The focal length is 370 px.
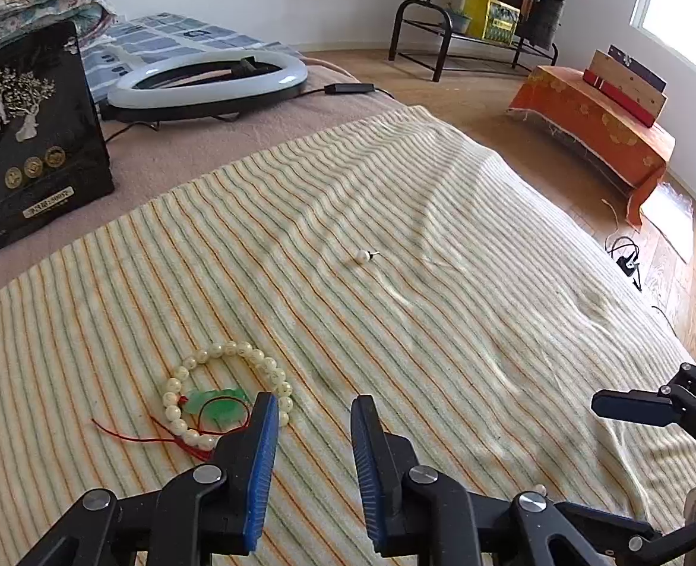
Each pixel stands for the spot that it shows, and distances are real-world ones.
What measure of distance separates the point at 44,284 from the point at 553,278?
14.71 inches

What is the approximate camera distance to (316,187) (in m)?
0.269

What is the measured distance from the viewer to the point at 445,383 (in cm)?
18.8

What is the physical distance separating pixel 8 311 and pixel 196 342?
14.3 centimetres

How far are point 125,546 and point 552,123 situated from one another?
5.581 feet

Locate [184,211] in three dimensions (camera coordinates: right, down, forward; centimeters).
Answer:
(-11.4, -5.2, 23.8)

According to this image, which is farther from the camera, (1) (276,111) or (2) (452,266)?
(1) (276,111)

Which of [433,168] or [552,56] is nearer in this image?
[433,168]

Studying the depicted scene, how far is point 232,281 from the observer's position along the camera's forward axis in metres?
0.205

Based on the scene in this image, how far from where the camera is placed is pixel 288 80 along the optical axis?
0.364 meters

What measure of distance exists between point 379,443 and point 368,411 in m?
0.016

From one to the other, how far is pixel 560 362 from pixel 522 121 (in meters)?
1.590

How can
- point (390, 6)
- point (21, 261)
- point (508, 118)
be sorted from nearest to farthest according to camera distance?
point (21, 261) → point (508, 118) → point (390, 6)

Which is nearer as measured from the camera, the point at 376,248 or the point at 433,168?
the point at 376,248

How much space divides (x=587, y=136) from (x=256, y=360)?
5.150ft

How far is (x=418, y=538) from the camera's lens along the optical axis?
2.40 inches

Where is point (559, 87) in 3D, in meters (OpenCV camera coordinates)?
(0.882, -0.809, 1.163)

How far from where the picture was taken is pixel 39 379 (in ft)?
0.468

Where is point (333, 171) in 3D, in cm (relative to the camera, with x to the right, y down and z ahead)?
(-1.1, -9.1, 28.9)

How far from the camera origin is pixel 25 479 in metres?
0.107

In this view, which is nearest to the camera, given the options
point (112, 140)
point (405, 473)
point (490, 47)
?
point (405, 473)

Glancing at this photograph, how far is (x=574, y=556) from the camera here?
0.046 meters

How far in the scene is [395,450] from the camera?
0.278 feet
